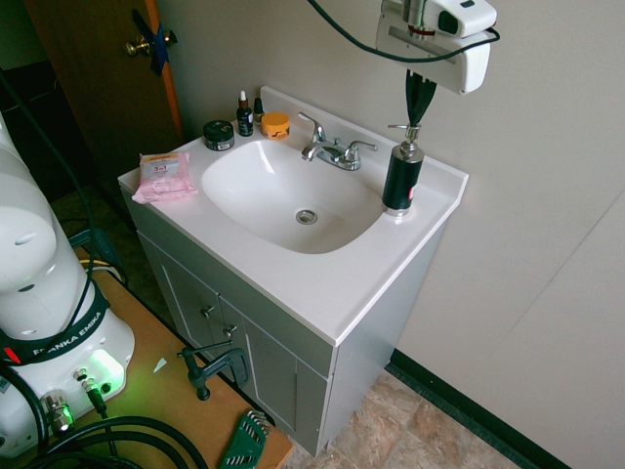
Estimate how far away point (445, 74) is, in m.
0.553
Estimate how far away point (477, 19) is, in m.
0.481
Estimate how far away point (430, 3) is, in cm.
49.7
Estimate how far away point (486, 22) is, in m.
0.491
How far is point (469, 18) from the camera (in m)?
0.478
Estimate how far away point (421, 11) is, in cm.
51.2
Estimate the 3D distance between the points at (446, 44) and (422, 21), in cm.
4.6
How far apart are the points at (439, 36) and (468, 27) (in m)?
0.049
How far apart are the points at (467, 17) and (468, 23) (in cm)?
1.0
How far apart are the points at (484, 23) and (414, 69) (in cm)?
13.2
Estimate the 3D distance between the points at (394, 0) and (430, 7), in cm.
11.2
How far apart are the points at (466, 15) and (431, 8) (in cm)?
4.7
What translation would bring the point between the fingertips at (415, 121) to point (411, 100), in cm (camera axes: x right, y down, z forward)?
-1.5, -2.7, -3.2
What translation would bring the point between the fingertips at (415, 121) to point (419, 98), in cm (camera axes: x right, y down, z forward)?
-0.7, -2.4, -4.9
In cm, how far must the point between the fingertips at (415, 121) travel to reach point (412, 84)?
7.0
